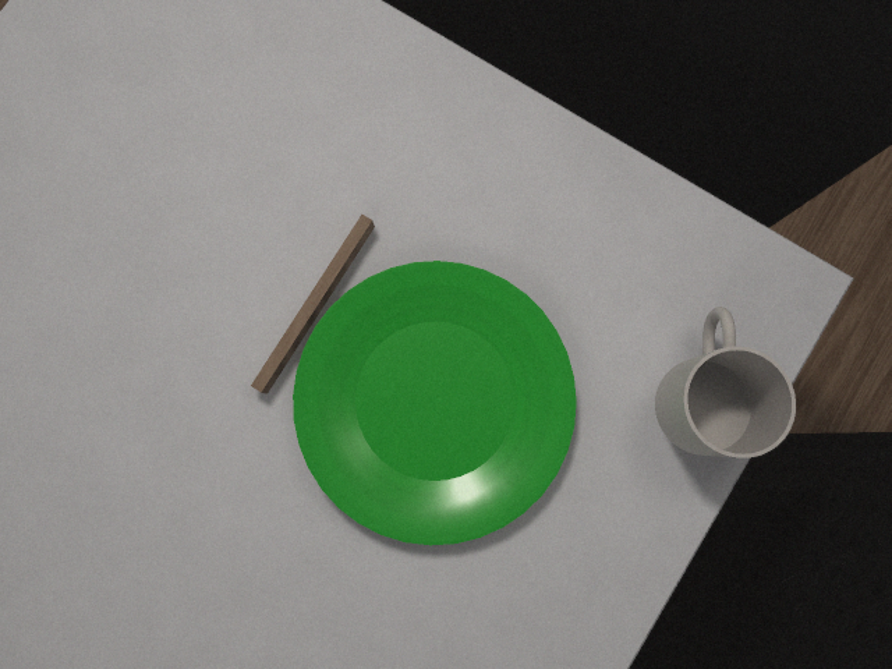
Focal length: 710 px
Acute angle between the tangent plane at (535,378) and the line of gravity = 72°
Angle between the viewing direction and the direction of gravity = 8°
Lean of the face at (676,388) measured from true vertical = 0°
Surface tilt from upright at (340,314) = 73°
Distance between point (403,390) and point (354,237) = 5.5 inches
